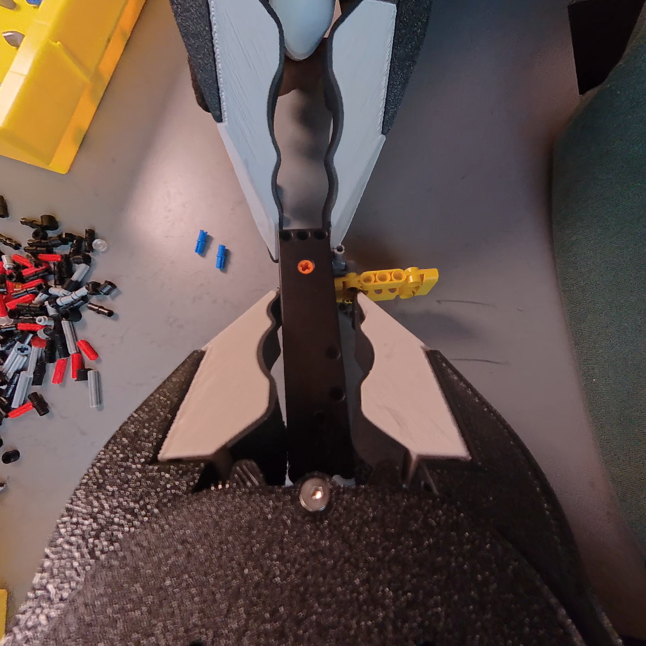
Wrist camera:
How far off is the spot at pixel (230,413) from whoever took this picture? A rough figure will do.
Roughly 0.07m from the viewpoint.
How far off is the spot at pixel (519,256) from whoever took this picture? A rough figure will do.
Roughly 0.18m from the viewpoint.
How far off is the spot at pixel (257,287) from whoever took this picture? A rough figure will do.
Roughly 0.18m from the viewpoint.
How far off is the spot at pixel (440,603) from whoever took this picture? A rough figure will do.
Roughly 0.04m from the viewpoint.
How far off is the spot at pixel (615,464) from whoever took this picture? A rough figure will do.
Roughly 0.15m from the viewpoint.
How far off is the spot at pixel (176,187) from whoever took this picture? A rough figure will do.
Roughly 0.19m from the viewpoint.
